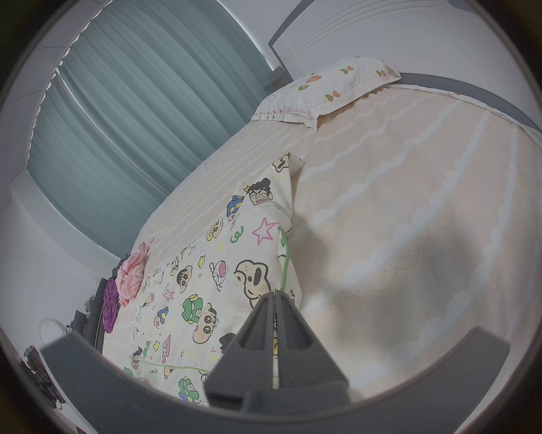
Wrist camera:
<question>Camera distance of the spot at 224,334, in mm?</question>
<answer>110 mm</answer>
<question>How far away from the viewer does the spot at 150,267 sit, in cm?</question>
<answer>40.5 cm</answer>
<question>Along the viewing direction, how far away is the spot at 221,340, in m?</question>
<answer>0.111 m</answer>
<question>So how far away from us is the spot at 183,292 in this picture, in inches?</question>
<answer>8.7 in</answer>
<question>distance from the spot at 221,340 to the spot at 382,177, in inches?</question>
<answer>9.9 in</answer>
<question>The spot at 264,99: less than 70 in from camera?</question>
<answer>yes</answer>
